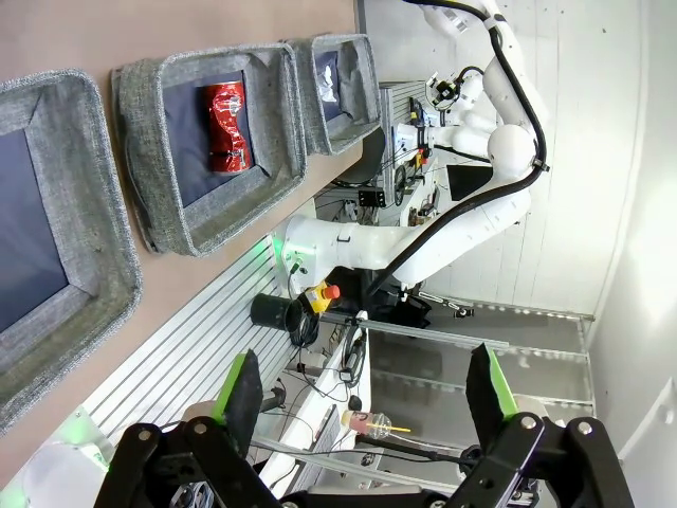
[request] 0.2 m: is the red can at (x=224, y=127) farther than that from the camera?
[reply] Yes.
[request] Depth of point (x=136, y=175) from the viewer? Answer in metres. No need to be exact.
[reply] 0.4 m.
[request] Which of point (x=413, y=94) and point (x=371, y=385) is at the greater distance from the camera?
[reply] Point (x=371, y=385).
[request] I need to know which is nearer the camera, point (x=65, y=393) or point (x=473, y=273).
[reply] Point (x=65, y=393).
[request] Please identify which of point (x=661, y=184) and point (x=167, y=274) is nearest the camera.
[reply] Point (x=167, y=274).
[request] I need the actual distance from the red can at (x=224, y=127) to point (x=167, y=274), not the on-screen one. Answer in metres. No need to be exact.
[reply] 0.2 m.
